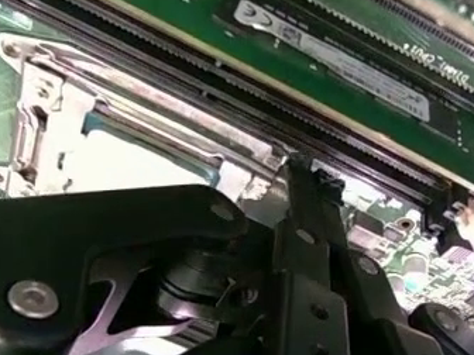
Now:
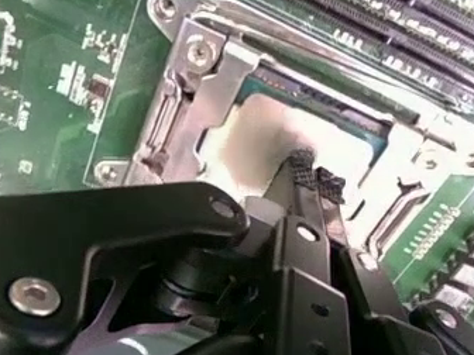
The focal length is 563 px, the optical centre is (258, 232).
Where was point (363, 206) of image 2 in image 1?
hidden
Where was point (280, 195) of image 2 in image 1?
hidden
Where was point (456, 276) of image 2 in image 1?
hidden
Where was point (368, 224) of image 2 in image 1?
hidden
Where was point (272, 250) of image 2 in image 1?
on the gripper
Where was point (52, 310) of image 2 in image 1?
on the gripper
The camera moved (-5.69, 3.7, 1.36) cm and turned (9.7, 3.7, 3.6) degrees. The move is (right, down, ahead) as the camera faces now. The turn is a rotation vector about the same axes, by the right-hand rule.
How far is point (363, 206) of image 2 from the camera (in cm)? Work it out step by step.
Same point in image 1: hidden, so can't triangulate
Estimated depth ≈ 16.6 cm
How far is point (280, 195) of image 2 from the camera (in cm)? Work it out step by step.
Same point in image 1: hidden, so can't triangulate
Estimated depth ≈ 14.6 cm
